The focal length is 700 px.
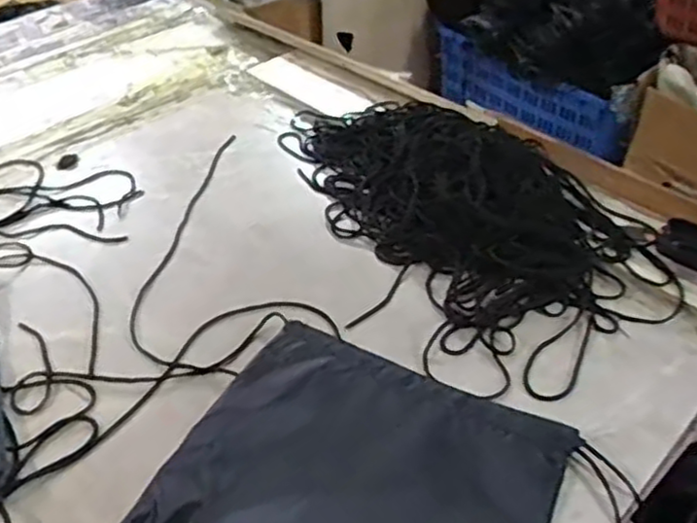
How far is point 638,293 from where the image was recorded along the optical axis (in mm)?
688

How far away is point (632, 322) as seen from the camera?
2.173 feet

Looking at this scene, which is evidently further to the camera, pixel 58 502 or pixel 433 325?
pixel 433 325

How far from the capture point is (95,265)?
0.739 meters

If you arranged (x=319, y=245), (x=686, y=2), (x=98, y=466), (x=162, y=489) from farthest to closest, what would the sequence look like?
(x=686, y=2) → (x=319, y=245) → (x=98, y=466) → (x=162, y=489)

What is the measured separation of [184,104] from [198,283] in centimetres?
35.5

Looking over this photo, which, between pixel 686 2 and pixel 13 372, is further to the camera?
pixel 686 2

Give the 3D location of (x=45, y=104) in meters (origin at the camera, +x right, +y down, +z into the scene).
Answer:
(-0.415, -0.215, 0.982)

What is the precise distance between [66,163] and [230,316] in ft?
1.142

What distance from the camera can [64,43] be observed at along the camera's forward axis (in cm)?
112.4

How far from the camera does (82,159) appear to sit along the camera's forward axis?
0.885 metres

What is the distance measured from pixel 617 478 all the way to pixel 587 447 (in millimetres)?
31

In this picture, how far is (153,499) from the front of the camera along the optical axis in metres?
0.504

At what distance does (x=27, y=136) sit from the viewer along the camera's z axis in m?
0.917

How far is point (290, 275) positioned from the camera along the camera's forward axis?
2.411 ft

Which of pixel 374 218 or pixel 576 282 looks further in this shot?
pixel 374 218

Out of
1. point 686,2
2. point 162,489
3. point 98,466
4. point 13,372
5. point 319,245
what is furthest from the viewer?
point 686,2

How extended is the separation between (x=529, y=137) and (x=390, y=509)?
0.492 metres

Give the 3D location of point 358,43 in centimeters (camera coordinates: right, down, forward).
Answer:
(2.7, -59.3, 191.5)

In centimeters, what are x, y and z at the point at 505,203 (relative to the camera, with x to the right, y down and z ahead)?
(16.5, -6.1, 73.6)

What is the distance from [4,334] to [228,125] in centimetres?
41.1

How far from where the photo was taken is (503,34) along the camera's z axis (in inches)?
67.50

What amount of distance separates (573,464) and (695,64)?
1318 millimetres
